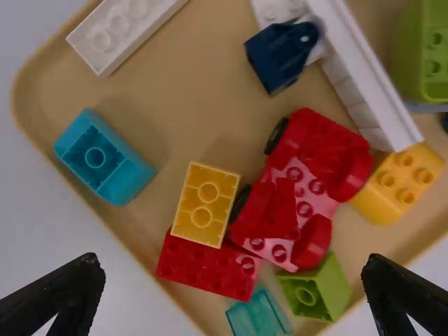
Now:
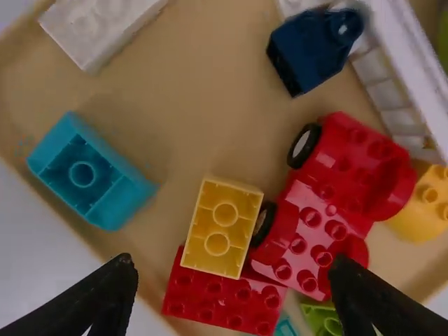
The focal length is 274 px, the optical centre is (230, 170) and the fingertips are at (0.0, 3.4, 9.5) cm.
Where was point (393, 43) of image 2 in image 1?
[343, 49]
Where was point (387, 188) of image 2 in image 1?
[346, 171]
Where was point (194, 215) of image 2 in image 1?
[183, 193]
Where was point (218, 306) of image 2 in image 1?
[201, 271]
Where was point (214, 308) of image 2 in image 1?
[198, 272]
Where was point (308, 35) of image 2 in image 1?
[274, 43]
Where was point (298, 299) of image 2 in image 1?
[274, 271]
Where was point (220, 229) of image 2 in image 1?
[203, 204]
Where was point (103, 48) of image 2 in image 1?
[115, 58]
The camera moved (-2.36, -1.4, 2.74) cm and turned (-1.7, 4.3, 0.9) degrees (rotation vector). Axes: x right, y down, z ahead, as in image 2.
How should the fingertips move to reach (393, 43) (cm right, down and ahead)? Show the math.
In image 1: (343, 49)
Lens distortion: small
Corrected for the turn = (343, 49) rotated by (1.7, -4.3, -0.9) degrees = (319, 41)
Shift in x = 319 − 393 = -74 px
Pixels from centre = 319 − 230 = 89 px
Depth = (focal length × move right − pixels from centre × move ahead) ÷ shift = (274 × (-2.36) − 89 × 2.74) ÷ (-74) = (-646.64 − 243.86) ÷ (-74) = -890.5 ÷ (-74) = 12.0 cm
Right of the camera = (x − centre x) × depth ÷ focal length = (393 − 230) × 12.0 ÷ 274 = 7.1 cm
Down from the camera = (y − centre y) × depth ÷ focal length = (43 − 170) × 12.0 ÷ 274 = -5.6 cm
From the fingertips = (right, down, depth) − fingertips = (7.1, -5.6, 12.0) − (0.0, 3.4, 9.5) = (7.1, -9.0, 2.5) cm
If I closed now, would that point be between the fingertips? no
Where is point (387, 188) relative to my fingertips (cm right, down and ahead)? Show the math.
In image 1: (346, 171)
Lens distortion: small
Corrected for the turn = (346, 171) rotated by (1.7, -4.3, -0.9) degrees = (322, 161)
Shift in x = 322 − 387 = -65 px
Pixels from centre = 322 − 230 = 92 px
Depth = (focal length × move right − pixels from centre × move ahead) ÷ shift = (274 × (-2.36) − 92 × 2.74) ÷ (-65) = (-646.64 − 252.08) ÷ (-65) = -898.72 ÷ (-65) = 13.8 cm
Right of the camera = (x − centre x) × depth ÷ focal length = (387 − 230) × 13.8 ÷ 274 = 7.9 cm
Down from the camera = (y − centre y) × depth ÷ focal length = (188 − 170) × 13.8 ÷ 274 = 0.9 cm
From the fingertips = (right, down, depth) − fingertips = (7.9, 0.9, 13.8) − (0.0, 3.4, 9.5) = (7.9, -2.5, 4.3) cm
If I closed now, would that point be between the fingertips? no
